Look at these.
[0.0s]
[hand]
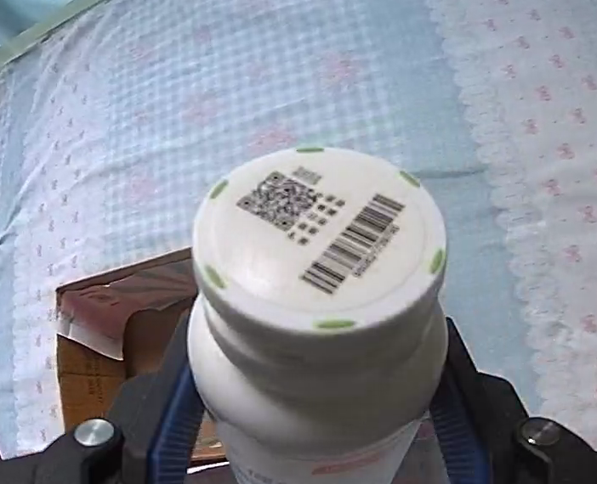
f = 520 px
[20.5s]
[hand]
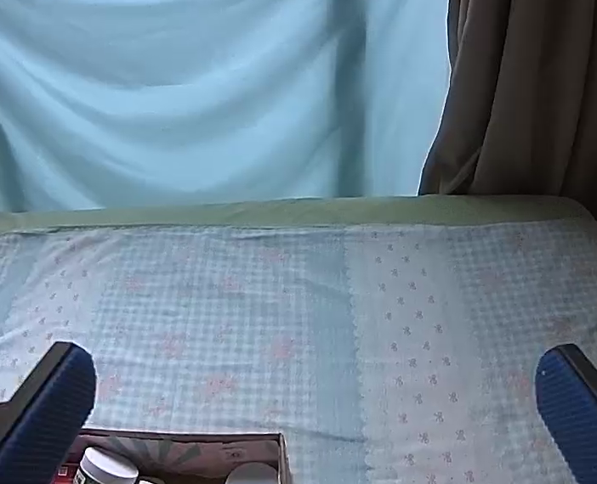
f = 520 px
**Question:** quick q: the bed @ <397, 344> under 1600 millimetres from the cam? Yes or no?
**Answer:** Yes

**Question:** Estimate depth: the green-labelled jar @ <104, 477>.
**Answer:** About 522 millimetres from the camera.

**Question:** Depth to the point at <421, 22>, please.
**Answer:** Roughly 998 millimetres from the viewpoint.

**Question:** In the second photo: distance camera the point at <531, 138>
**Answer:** 937 millimetres from the camera.

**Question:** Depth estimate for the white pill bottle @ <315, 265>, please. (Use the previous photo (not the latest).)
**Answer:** Roughly 73 millimetres.

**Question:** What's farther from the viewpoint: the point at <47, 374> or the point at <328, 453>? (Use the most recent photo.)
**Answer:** The point at <328, 453>, it's more distant.

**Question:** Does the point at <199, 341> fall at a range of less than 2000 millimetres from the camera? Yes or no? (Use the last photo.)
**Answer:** Yes

